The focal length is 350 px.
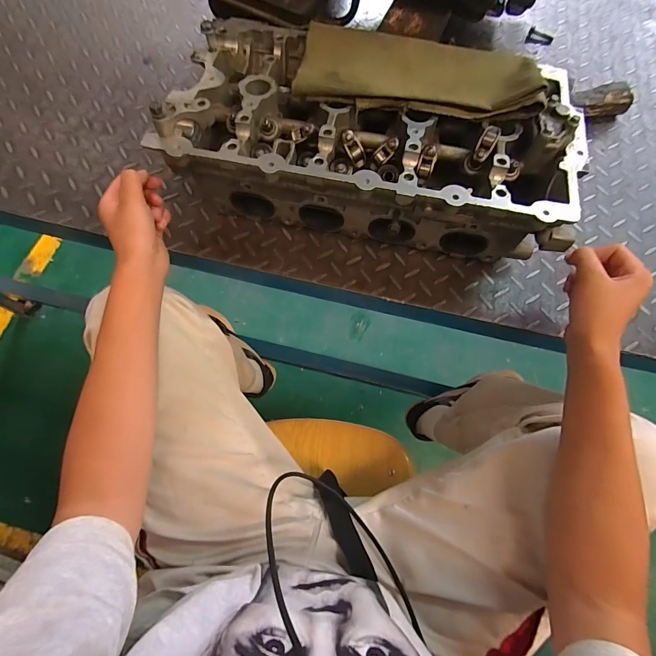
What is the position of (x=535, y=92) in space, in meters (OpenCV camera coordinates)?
(0.214, -0.243, 0.359)

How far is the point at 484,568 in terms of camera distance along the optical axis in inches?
15.06

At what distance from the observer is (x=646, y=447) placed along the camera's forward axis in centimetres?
37.6

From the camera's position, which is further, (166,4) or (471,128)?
(166,4)

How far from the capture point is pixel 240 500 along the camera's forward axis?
0.42 meters

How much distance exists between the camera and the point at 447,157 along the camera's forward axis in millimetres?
401

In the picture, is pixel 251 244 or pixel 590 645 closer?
pixel 590 645

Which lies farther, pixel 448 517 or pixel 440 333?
pixel 440 333

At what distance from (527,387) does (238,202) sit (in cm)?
55.8

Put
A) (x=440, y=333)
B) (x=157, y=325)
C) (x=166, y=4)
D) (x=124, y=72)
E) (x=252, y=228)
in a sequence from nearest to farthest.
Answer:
1. (x=157, y=325)
2. (x=252, y=228)
3. (x=124, y=72)
4. (x=166, y=4)
5. (x=440, y=333)

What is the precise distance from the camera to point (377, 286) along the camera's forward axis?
45.7 cm

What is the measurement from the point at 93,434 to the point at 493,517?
43.1 centimetres

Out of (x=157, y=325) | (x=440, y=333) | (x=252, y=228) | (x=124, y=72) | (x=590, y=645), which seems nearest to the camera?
(x=590, y=645)

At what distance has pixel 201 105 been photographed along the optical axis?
0.36m

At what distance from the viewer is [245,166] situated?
364 mm

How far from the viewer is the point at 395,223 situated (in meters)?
0.41

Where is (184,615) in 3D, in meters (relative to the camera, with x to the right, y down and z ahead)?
(-0.121, 0.243, 0.295)

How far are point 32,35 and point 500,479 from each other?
1020 millimetres

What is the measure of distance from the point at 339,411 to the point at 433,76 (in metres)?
0.87

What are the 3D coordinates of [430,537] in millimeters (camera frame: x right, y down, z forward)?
(124, 253, 422)

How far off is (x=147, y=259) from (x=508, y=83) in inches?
17.31

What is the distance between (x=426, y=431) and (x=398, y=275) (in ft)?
1.38

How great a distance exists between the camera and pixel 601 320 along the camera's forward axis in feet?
1.12
